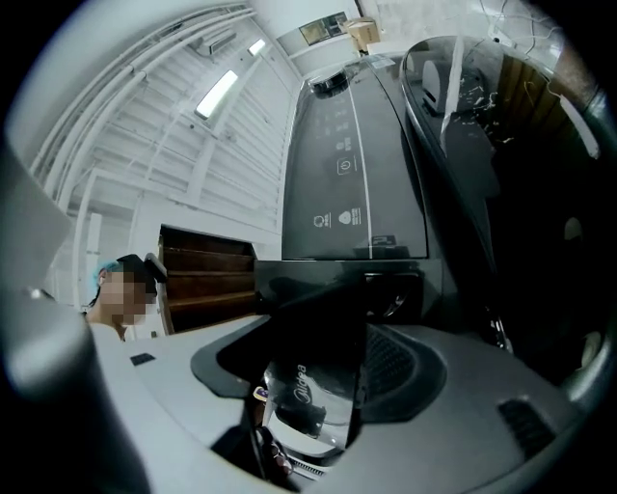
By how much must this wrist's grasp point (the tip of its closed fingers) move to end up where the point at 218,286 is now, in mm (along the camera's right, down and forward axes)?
(-984, 359, 1253)

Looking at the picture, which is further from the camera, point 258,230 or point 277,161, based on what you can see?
point 277,161

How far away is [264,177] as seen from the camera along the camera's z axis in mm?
2549

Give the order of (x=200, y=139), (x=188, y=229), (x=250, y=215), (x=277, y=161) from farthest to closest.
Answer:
(x=277, y=161), (x=250, y=215), (x=200, y=139), (x=188, y=229)

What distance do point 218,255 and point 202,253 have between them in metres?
0.189

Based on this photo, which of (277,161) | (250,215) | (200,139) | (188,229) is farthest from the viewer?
(277,161)

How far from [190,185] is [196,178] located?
0.368 ft

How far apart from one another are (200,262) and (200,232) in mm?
325

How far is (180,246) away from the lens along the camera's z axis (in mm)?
1228

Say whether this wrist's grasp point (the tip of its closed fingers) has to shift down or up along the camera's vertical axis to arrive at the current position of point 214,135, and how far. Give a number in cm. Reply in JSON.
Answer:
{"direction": "up", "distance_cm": 145.4}

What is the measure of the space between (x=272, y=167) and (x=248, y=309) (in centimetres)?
265.6

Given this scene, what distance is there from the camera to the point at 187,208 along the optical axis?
1.182 metres

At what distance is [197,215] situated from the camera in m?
1.276

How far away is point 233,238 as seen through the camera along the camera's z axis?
5.647 ft

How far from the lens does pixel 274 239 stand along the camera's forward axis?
2413 millimetres

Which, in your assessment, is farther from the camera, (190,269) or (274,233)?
(274,233)

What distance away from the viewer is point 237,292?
155.1 centimetres

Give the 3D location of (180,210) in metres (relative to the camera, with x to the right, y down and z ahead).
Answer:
(-1.282, -0.353, 1.119)

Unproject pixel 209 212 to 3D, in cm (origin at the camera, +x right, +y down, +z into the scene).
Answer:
(-114.4, -38.2, 141.1)

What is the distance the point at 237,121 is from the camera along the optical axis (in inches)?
73.56

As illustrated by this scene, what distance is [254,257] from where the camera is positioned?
2.031 metres

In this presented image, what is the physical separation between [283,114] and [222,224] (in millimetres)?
3523

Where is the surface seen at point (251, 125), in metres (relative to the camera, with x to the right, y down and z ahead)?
(-1.141, -2.255, 2.145)

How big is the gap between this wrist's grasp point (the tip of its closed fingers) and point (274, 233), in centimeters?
242.3

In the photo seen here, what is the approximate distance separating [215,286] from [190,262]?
0.349 meters

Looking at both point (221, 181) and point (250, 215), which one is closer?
point (221, 181)
